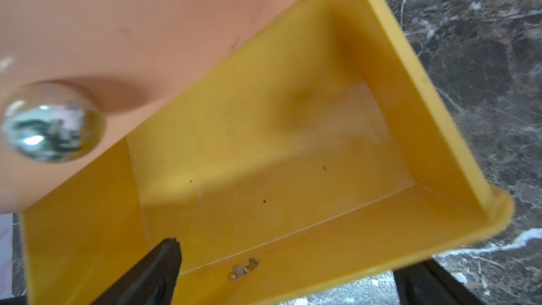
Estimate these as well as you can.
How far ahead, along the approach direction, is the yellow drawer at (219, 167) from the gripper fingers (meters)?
0.080 m.
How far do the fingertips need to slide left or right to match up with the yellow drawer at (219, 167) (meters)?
Left: 0.051 m.
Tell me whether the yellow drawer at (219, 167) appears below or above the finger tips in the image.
Above.
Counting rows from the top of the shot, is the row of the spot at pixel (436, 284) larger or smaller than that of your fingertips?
Larger.
